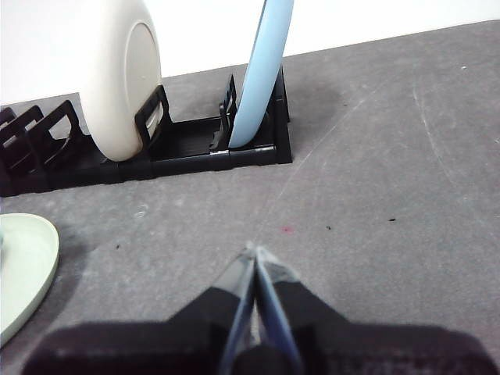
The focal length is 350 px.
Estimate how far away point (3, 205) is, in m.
0.431
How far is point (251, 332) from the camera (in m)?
0.230
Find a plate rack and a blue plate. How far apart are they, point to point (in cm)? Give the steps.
Plate rack: at (195, 144), depth: about 45.9 cm
Blue plate: at (266, 70), depth: about 31.5 cm
Offset across the image: about 10.0 cm
Depth offset = 45.9 - 31.5 = 14.4 cm
Straight-line distance = sqrt(offset across the image^2 + depth offset^2) = sqrt(10.0^2 + 14.4^2) = 17.5 cm
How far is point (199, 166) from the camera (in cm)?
41.0
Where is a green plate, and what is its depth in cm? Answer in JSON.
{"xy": [27, 262], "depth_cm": 33.0}
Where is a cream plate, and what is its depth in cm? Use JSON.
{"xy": [122, 73], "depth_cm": 34.7}
